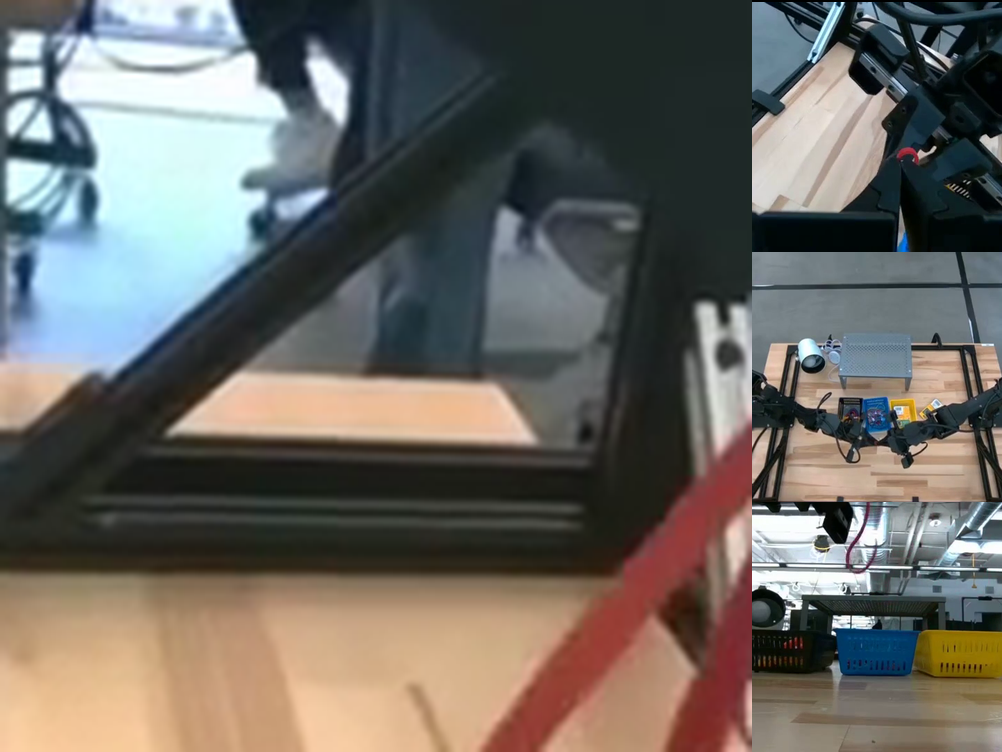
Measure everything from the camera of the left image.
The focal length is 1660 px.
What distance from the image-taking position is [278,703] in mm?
505

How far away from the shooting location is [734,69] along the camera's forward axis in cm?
8.9

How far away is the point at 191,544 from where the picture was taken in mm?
575

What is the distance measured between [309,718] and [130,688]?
5.6 cm

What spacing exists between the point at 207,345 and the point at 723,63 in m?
0.465

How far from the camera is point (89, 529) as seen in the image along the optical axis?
22.29 inches

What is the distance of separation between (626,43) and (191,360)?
1.519 feet

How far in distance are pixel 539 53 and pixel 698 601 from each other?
1.639ft

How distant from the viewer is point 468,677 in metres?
0.530

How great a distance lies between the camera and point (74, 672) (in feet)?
1.672

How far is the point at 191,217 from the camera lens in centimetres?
361.5

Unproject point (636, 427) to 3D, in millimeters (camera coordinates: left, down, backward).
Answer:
(-94, 19, -592)

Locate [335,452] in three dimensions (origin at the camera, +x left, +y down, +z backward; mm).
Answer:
(15, 30, -636)

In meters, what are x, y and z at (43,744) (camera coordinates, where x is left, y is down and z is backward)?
(0.095, 0.105, -0.473)

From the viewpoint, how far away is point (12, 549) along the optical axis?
563 mm

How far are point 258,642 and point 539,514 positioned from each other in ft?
0.423

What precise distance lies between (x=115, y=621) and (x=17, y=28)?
4.366ft

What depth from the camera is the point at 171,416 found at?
1.830 feet
